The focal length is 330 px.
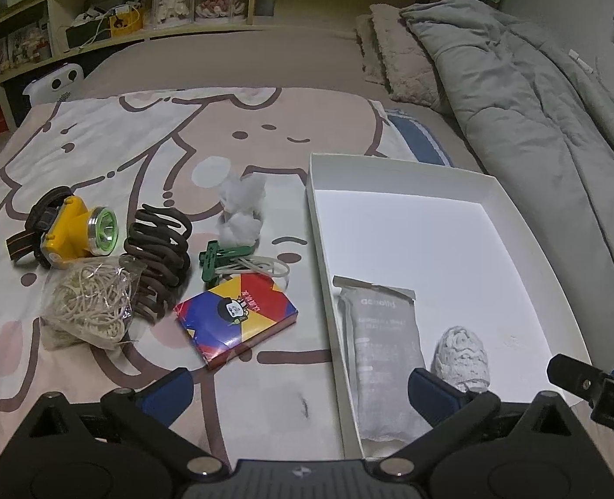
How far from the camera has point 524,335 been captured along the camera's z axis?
298 millimetres

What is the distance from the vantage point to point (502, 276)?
1.147ft

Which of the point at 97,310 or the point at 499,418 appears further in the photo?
the point at 97,310

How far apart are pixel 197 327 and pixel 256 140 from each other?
30.4cm

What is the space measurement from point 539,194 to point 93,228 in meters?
0.594

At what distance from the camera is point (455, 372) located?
0.227m

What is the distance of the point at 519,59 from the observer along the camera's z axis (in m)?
0.582

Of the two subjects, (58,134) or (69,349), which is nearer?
(69,349)

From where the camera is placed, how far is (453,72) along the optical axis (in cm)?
58.6

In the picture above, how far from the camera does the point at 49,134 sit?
412mm

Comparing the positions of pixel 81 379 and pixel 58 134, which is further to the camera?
pixel 58 134

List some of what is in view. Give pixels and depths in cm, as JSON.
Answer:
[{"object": "bunched grey duvet", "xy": [541, 129], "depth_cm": 48.6}, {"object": "rolled white cloth", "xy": [460, 361], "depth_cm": 23.1}, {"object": "colourful card box", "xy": [236, 317], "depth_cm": 25.9}, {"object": "yellow headlamp", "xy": [69, 232], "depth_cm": 26.6}, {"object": "brown coiled clip", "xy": [156, 255], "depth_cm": 25.6}, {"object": "cartoon-print blanket", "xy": [135, 150], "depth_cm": 40.8}]

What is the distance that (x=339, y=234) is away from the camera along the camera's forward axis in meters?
0.351

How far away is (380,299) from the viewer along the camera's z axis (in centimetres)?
27.9

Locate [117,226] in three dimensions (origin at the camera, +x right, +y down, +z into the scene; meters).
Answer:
(-0.203, -0.031, 0.309)

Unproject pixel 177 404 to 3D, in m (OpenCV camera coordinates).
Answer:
(-0.051, 0.059, 0.109)

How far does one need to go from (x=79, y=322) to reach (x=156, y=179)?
0.711ft

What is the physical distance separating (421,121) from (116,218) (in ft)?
2.011
